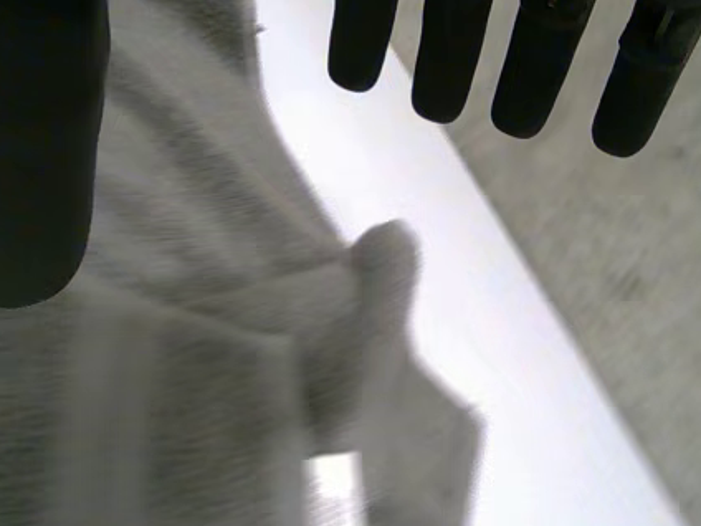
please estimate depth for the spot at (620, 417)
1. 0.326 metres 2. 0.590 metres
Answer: 2
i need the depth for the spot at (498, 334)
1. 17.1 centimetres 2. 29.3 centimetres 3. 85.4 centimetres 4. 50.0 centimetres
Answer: 4
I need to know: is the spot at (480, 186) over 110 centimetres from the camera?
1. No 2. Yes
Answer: 1
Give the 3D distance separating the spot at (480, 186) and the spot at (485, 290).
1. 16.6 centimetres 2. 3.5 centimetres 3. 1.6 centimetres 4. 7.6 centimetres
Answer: 1
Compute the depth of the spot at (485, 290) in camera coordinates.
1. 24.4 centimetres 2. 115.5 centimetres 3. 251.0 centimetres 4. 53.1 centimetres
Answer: 4
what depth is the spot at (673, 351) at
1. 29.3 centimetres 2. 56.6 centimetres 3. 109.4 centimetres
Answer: 2
